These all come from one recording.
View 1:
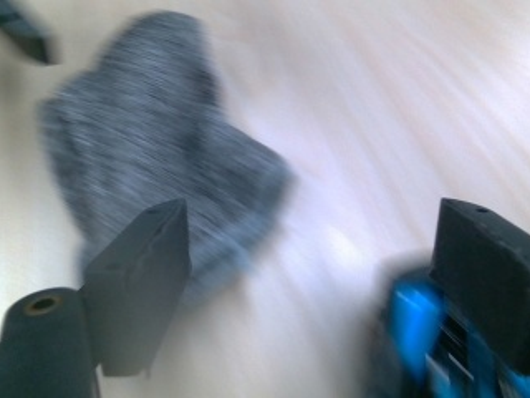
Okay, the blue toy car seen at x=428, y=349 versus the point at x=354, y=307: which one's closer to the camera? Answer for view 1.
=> the blue toy car seen at x=428, y=349
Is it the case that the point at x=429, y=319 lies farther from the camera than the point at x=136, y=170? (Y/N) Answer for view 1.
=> N
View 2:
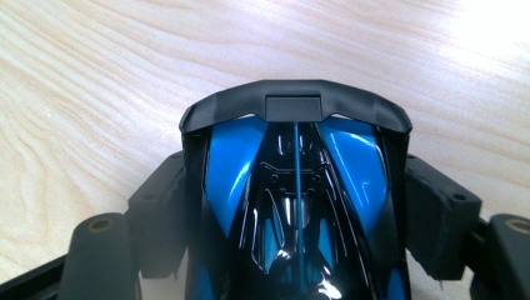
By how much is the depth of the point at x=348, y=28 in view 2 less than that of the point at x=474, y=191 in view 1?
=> 1.5 in
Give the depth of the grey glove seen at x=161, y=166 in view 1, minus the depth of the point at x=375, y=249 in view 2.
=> 3.7 in
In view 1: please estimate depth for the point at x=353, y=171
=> approximately 7.7 in
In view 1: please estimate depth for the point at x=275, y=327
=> approximately 6.2 in
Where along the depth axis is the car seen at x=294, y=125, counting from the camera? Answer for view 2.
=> approximately 3.0 in
